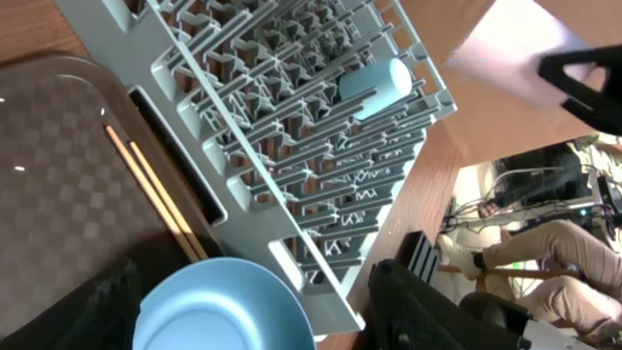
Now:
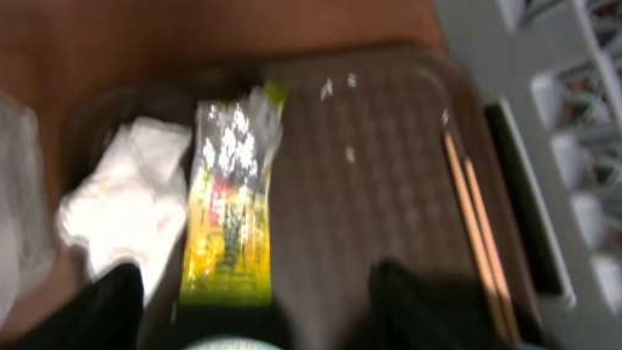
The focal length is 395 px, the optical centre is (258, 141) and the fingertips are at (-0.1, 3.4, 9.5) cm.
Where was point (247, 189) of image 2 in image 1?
out of view
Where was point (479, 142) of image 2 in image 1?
[135, 122]
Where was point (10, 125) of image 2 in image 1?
out of view
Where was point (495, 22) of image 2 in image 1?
[112, 28]
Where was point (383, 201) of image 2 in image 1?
[65, 197]
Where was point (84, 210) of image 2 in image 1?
out of view
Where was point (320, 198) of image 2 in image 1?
out of view
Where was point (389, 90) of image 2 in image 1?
[41, 99]
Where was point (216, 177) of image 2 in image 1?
out of view
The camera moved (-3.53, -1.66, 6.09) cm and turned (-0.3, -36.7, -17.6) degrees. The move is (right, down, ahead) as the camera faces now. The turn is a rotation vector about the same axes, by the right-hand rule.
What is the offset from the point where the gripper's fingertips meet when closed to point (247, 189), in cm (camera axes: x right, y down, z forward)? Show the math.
In image 1: out of view, so can't triangulate
Depth by eye ≈ 25.7 cm
Right of the camera = (x - centre x) × depth / focal length = (247 - 258) × 25.7 / 395 = -0.7 cm
Down from the camera = (y - centre y) × depth / focal length = (189 - 141) × 25.7 / 395 = 3.1 cm
Offset = (right, down, depth) - fingertips = (-0.7, 3.1, 25.7) - (-0.1, 3.4, 9.5) = (-0.6, -0.3, 16.2) cm
Would closing now pinch that exact spot? no
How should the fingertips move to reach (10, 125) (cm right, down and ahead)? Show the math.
In image 1: out of view, so can't triangulate
Depth by eye ≈ 21.4 cm
Right of the camera ≈ -13.6 cm
Down from the camera ≈ -0.9 cm
Offset = (right, down, depth) - fingertips = (-13.6, -0.9, 21.4) - (-0.1, 3.4, 9.5) = (-13.5, -4.3, 11.9) cm
Would closing now pinch that exact spot? no
